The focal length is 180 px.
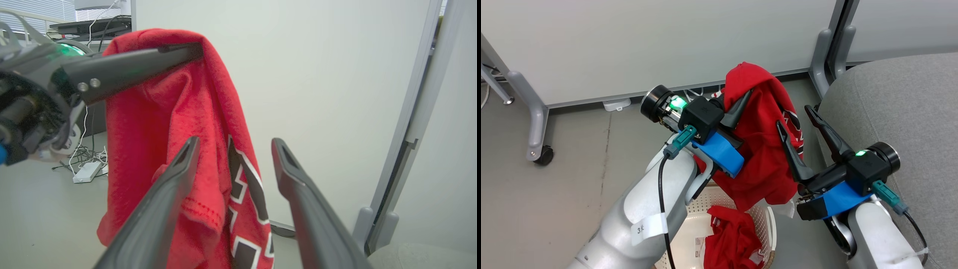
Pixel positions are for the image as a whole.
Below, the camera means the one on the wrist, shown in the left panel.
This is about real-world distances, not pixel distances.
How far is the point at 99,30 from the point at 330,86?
115.2 cm

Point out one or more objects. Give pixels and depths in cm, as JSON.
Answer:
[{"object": "jersey", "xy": [149, 123], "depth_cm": 12.0}]

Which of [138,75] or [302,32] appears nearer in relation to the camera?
[138,75]

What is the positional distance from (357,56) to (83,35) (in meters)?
1.31

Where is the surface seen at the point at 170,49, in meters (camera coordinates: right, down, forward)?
(-0.039, -0.048, 0.104)

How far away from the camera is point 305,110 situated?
0.60 m

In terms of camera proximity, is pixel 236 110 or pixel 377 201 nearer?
pixel 236 110

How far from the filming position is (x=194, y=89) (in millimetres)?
114

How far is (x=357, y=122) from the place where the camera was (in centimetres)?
56.2

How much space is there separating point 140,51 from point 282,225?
0.80m

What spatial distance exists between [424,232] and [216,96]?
87.5cm

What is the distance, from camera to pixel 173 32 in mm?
100

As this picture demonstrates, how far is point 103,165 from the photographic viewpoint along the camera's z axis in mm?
1175

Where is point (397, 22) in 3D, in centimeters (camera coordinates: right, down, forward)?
(43.2, -30.0, 46.5)

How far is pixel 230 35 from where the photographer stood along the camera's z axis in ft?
2.03

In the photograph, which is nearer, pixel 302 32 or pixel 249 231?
pixel 249 231

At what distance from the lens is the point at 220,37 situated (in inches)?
24.85

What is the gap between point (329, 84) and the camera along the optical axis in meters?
0.56
